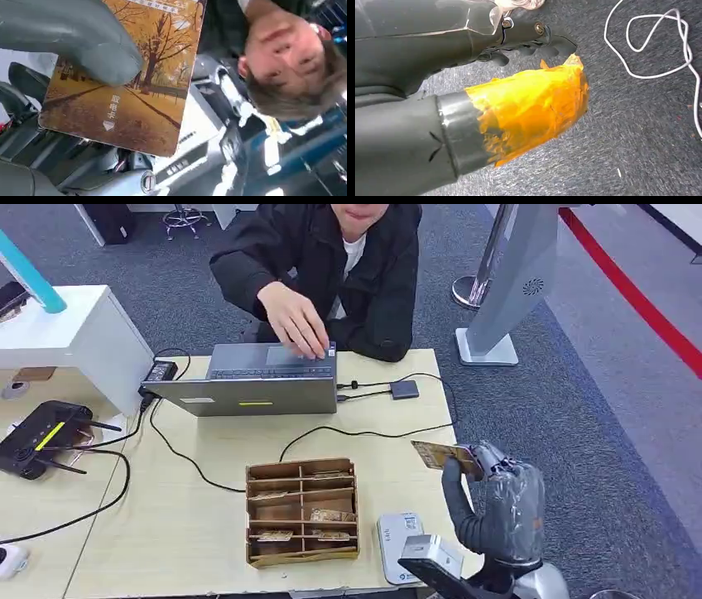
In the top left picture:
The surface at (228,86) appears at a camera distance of two hundred one centimetres.
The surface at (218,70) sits two hundred five centimetres from the camera.
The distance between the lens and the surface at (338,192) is one hundred ninety-eight centimetres.
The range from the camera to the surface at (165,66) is twelve centimetres.
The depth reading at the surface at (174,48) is twelve centimetres.
